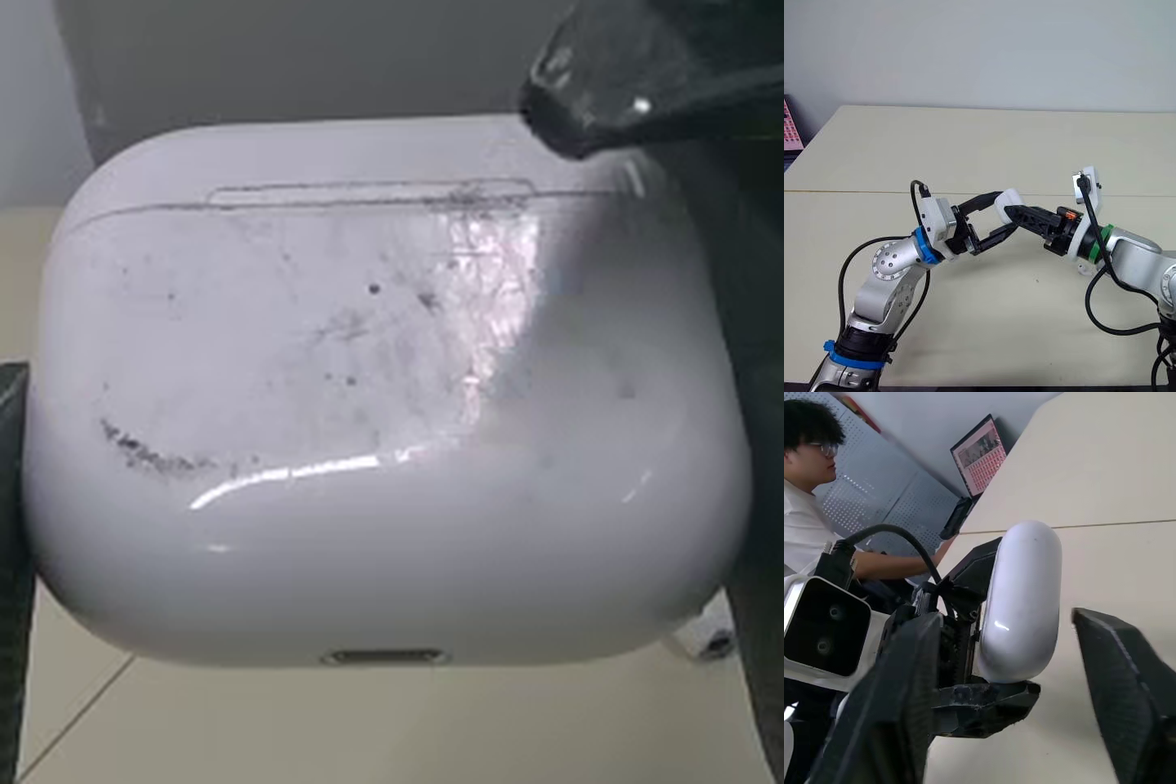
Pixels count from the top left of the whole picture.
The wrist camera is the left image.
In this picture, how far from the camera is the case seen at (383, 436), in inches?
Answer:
3.3 in
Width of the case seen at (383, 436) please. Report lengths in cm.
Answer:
4.8 cm
